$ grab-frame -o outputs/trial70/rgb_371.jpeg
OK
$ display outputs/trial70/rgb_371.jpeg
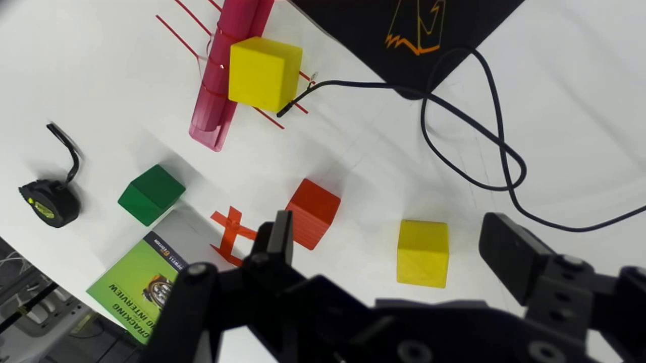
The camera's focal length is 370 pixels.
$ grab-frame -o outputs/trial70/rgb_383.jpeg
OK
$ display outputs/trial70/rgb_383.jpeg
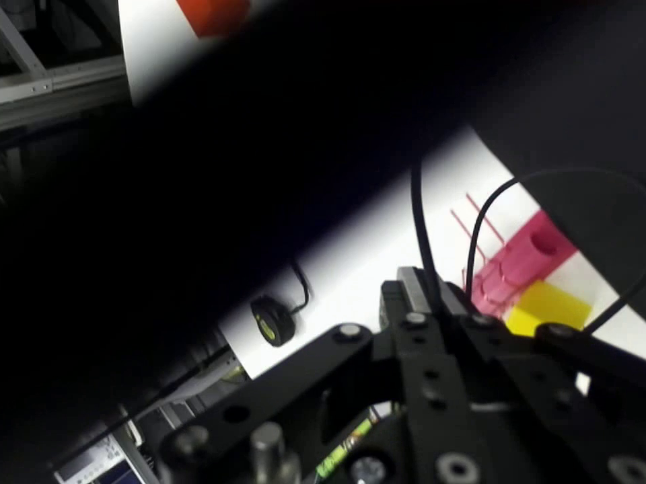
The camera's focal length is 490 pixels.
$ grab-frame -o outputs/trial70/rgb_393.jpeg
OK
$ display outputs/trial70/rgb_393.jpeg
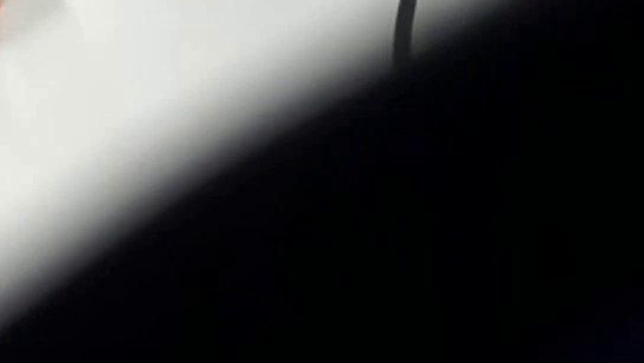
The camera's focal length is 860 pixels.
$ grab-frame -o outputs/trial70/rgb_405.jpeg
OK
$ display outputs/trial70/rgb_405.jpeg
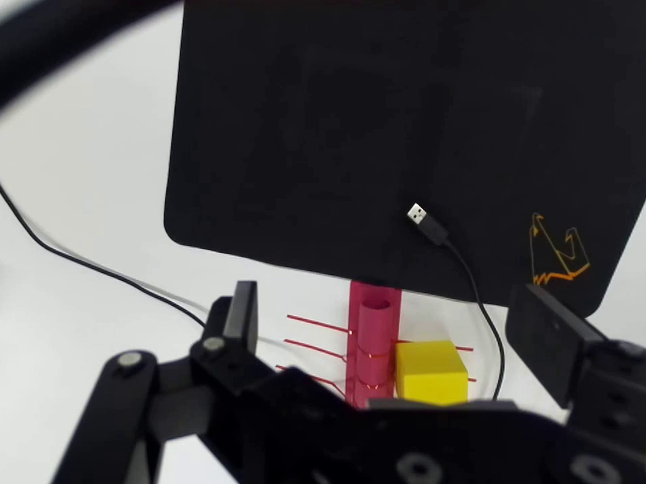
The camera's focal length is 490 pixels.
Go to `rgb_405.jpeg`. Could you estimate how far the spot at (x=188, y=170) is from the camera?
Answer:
Approximately 0.388 meters
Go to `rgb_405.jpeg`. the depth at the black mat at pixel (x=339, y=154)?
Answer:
Approximately 0.378 meters
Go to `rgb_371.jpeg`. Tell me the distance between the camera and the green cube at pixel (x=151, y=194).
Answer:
Approximately 0.480 meters
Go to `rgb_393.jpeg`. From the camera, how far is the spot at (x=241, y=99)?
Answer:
Approximately 0.394 meters
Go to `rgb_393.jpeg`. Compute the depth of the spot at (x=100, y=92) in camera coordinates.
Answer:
Approximately 0.447 meters
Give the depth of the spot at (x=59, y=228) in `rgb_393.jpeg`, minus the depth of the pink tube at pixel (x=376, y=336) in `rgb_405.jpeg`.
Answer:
0.086 meters
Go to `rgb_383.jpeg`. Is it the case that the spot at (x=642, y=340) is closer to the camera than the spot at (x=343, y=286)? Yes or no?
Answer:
Yes
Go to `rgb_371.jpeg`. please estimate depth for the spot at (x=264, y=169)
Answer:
Approximately 0.442 meters
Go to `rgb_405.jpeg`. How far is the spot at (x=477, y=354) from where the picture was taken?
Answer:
Approximately 0.435 meters
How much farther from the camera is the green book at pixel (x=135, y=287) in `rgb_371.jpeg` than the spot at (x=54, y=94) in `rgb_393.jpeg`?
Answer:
0.125 meters
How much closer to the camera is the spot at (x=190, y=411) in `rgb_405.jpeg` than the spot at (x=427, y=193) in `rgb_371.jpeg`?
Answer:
0.279 meters
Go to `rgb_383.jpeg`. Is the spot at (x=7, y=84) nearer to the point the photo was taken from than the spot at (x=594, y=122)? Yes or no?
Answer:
No
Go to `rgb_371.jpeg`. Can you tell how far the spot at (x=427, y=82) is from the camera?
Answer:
Approximately 0.330 meters
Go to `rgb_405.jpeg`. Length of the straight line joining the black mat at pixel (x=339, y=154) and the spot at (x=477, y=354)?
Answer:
Approximately 0.213 meters
